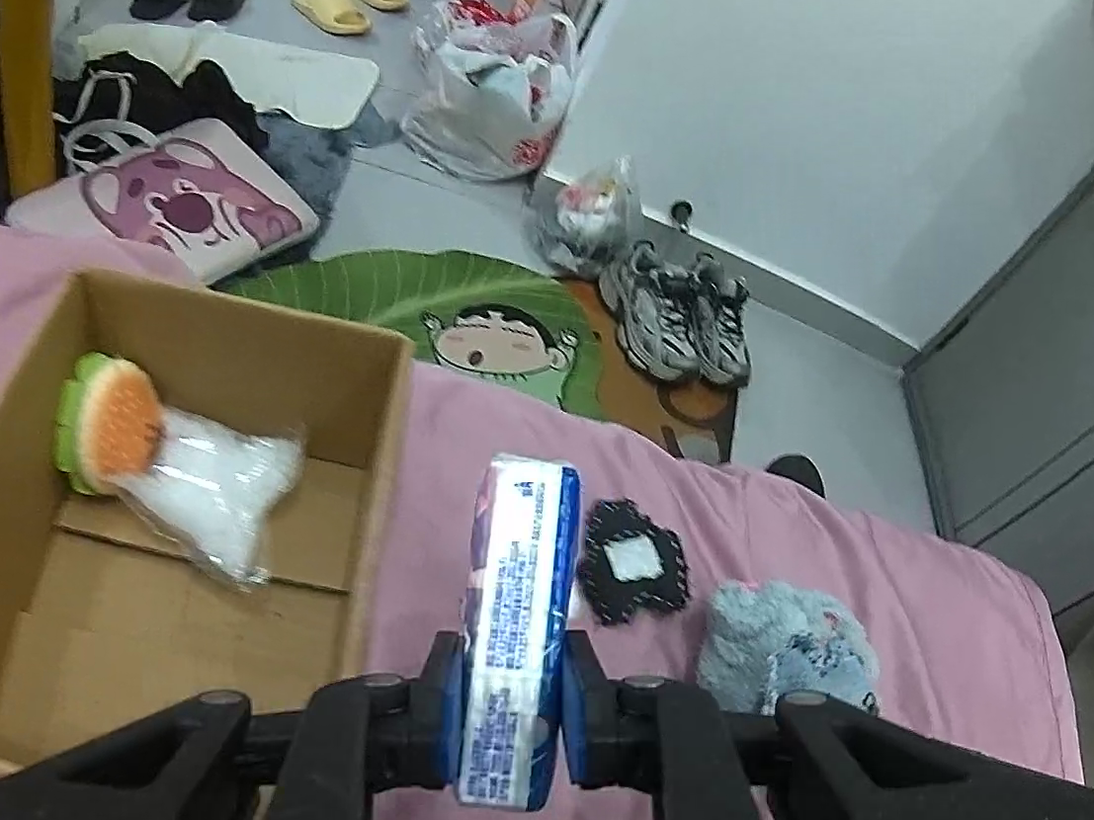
Left/right direction to push the blue-and-white tissue pack to the pink bear bag seen at (x=195, y=195): left.
Horizontally in the image, the cardboard box seen at (x=52, y=618) is, relative to the blue-and-white tissue pack, to the left.
the blue-and-white tissue pack is the destination; in depth from the camera, the cardboard box seen at (x=52, y=618) goes closer
